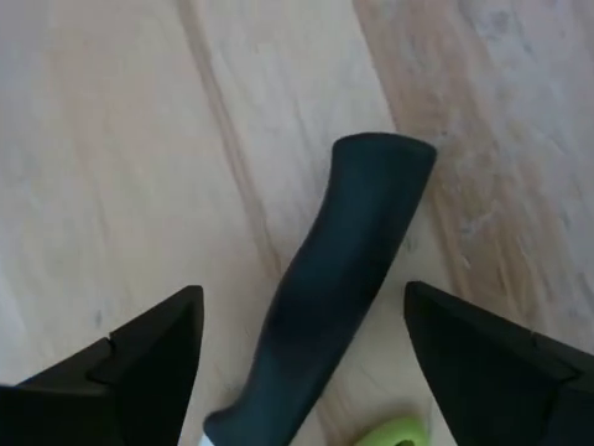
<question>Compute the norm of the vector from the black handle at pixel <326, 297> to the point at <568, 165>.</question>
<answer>57 mm</answer>
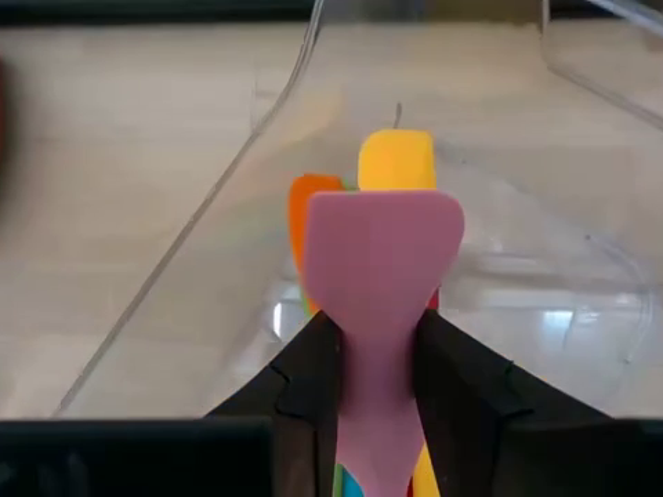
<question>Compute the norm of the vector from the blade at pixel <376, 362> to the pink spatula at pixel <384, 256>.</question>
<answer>23 mm</answer>
